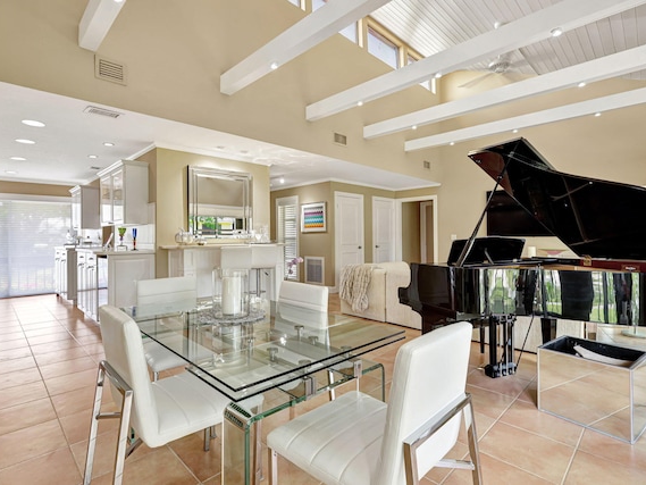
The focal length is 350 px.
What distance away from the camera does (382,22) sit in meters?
6.35

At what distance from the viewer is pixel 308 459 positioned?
43.5 inches

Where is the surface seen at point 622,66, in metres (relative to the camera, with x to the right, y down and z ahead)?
(2.94, -1.73, 3.50)

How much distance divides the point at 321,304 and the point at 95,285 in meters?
3.62

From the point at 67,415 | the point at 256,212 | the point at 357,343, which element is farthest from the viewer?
the point at 256,212

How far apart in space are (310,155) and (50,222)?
629 centimetres

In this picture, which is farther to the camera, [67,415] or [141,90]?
[141,90]

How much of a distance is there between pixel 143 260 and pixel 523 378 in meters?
4.42

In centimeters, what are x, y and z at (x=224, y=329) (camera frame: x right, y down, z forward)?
(-53, 47, 183)

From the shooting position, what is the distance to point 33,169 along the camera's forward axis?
5897 mm

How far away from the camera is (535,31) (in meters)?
2.88

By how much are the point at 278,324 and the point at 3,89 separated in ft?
10.1

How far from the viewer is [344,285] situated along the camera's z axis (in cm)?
481

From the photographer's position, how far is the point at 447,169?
798 cm

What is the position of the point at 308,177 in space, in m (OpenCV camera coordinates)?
(-0.31, -1.31, 7.01)

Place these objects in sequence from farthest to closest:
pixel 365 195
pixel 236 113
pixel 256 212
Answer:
1. pixel 365 195
2. pixel 256 212
3. pixel 236 113

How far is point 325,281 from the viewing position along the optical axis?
7.22 metres

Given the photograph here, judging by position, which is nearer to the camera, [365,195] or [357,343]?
[357,343]

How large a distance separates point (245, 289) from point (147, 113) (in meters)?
2.38

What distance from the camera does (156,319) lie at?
6.66 ft

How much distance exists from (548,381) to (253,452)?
1976mm

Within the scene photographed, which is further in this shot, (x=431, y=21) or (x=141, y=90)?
(x=431, y=21)

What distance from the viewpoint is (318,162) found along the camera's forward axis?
5.66m
